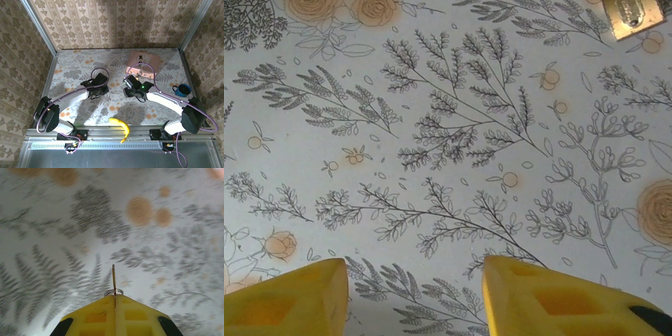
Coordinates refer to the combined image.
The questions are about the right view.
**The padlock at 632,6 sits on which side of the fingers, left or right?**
Easy: right.

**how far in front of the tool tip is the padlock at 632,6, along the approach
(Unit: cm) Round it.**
The padlock at 632,6 is 14 centimeters ahead.

